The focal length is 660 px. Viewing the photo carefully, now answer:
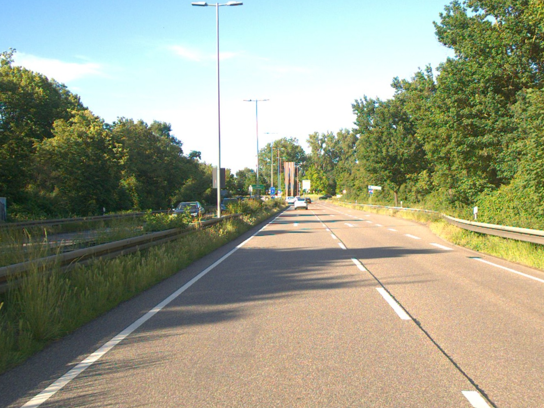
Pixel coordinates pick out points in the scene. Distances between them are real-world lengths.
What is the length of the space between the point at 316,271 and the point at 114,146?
4881cm

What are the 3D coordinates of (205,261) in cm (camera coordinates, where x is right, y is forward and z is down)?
(-161, 1646, 134)

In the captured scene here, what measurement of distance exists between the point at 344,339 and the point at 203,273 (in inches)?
270

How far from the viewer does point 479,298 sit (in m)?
9.95

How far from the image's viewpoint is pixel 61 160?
195 feet

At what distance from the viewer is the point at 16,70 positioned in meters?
69.6

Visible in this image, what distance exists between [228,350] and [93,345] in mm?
1443

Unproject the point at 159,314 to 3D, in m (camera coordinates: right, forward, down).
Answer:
(-1.49, 8.98, 1.40)

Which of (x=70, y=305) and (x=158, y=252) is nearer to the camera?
(x=70, y=305)

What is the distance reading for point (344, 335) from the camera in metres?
7.48

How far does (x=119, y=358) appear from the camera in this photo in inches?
255

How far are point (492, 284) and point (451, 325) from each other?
162 inches

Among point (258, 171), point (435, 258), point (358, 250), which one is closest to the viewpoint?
point (435, 258)

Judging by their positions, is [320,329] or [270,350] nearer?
[270,350]

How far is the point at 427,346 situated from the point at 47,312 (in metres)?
4.11

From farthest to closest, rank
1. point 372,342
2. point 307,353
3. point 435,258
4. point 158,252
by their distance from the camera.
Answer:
point 435,258
point 158,252
point 372,342
point 307,353

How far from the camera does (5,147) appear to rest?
67.3 meters

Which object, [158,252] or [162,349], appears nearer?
[162,349]

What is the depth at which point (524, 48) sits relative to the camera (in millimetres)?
32883

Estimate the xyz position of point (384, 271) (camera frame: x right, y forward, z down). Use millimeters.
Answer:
(2393, 13972, 1362)

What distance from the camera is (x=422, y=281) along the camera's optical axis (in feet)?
40.0

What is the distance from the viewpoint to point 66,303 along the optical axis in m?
8.82

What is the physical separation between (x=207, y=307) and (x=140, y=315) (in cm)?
102
